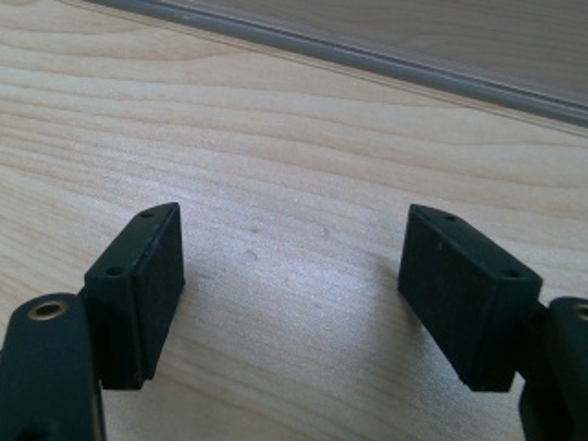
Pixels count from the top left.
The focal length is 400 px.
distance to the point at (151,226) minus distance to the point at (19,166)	-42 millimeters
